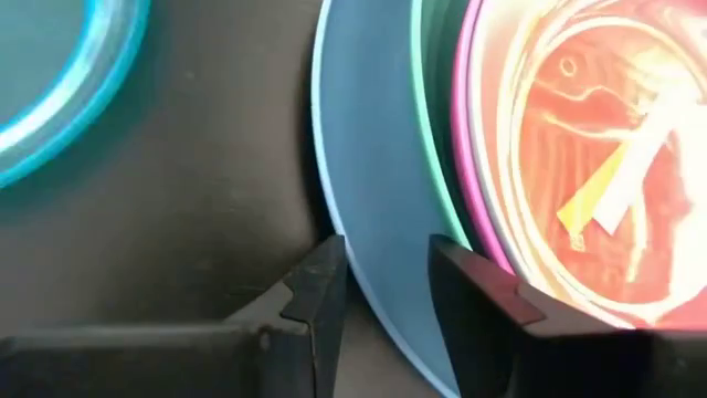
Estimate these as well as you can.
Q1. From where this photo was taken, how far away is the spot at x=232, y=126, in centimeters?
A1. 12.7

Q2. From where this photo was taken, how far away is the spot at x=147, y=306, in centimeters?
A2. 11.4

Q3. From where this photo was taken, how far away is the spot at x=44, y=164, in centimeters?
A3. 10.9

